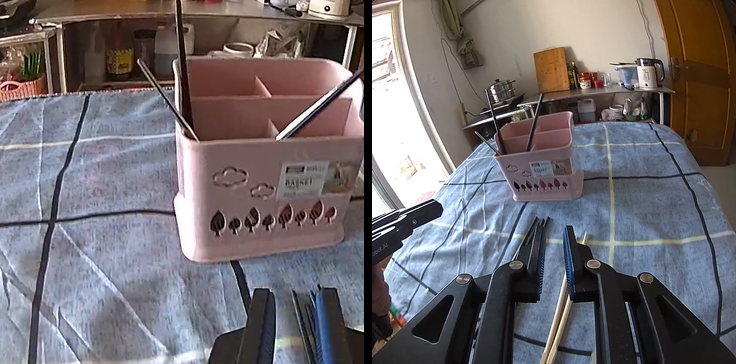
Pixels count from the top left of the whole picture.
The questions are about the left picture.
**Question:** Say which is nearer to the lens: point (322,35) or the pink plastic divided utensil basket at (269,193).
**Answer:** pink plastic divided utensil basket at (269,193)

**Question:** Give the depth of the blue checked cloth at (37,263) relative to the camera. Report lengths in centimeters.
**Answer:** 31.9

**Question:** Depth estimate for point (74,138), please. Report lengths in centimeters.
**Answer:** 50.3

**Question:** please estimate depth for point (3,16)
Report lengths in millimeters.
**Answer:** 1123

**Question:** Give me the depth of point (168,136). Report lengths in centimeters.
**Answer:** 49.2

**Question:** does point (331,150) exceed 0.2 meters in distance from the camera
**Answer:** yes

